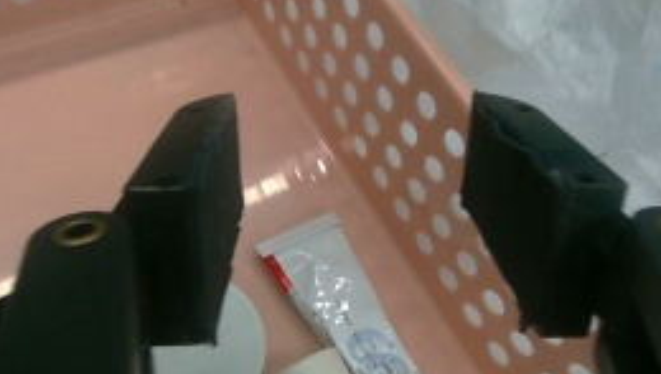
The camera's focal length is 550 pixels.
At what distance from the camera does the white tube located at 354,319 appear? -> 7.6 in.
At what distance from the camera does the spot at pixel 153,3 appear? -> 9.6 in.
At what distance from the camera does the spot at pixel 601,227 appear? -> 3.1 in.
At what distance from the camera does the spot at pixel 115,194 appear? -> 8.1 in.
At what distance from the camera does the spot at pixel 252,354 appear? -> 6.3 in.
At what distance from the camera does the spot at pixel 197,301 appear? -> 3.3 in.
